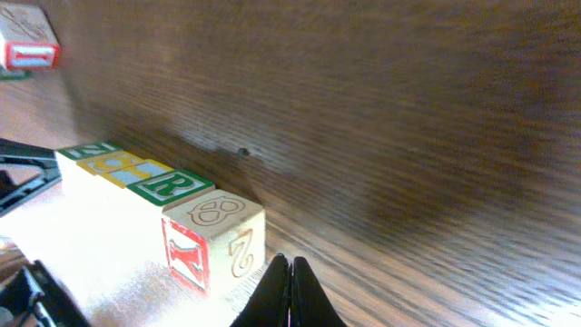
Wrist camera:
How wide is the blank-topped block near (214, 226), so I know how far to open the claw? (in m) -> 0.040
How far does the blank-topped block near (214, 226) lie from the point of view of this shot? (in m) -> 0.110
